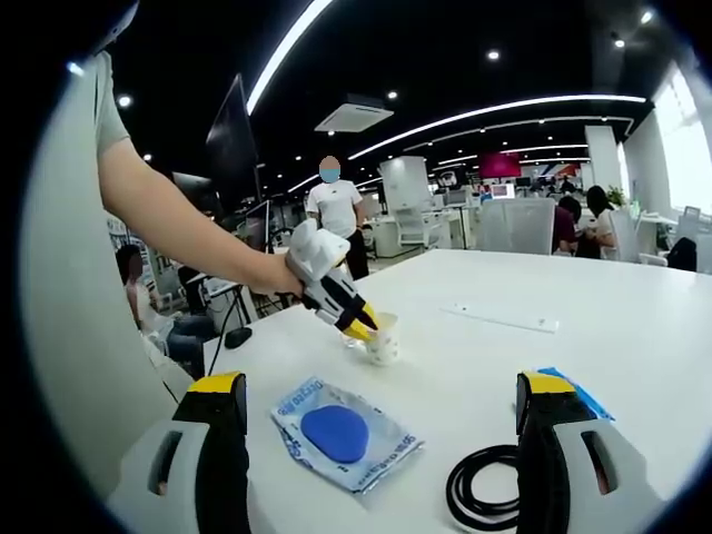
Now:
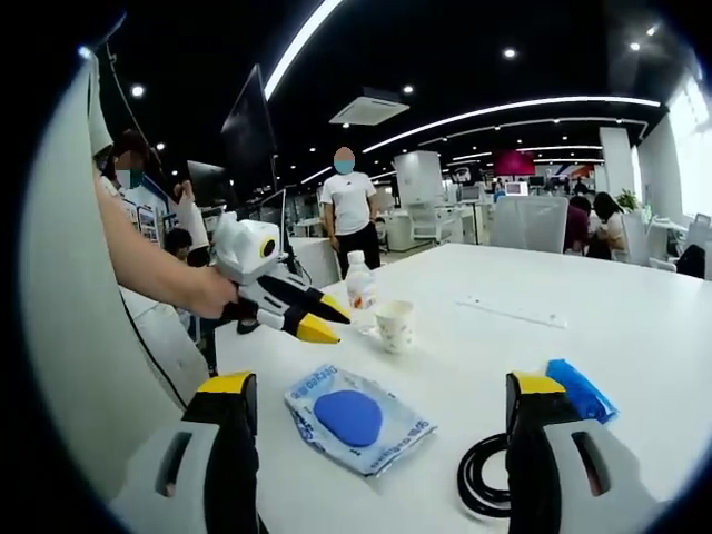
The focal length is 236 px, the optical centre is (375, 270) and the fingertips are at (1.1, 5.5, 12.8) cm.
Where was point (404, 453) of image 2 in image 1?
[391, 469]
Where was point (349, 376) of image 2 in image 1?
[335, 391]
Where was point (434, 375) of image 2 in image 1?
[420, 388]
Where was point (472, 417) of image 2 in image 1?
[460, 430]
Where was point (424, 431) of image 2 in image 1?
[411, 446]
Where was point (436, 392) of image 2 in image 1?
[423, 405]
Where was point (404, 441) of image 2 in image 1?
[391, 457]
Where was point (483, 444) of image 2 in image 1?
[472, 458]
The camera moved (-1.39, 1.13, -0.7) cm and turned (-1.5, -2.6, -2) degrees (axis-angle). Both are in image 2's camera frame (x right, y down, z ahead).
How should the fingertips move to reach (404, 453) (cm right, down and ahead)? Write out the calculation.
In image 1: (391, 469)
Lens distortion: too large to triangulate
Estimated depth: about 21.6 cm
Right of the camera: about 3.4 cm
Down from the camera: about 21.7 cm
From the fingertips = (right, down, depth) - fingertips = (3.4, 21.7, 21.6) - (1.1, 5.5, 12.8) = (2.3, 16.2, 8.8) cm
Between the fingers? no
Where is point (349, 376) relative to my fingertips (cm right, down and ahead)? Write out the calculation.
In image 1: (335, 391)
Lens distortion: small
With the camera's turn undone = (335, 391) rotated by (1.5, 2.6, 2) degrees = (342, 381)
Disparity in x = 342 - 349 = -7 px, too small to triangulate
Estimated depth: about 36.0 cm
Right of the camera: about -4.2 cm
Down from the camera: about 17.5 cm
From the fingertips = (right, down, depth) - fingertips = (-4.2, 17.5, 36.0) - (1.1, 5.5, 12.8) = (-5.3, 12.0, 23.2) cm
Between the fingers? no
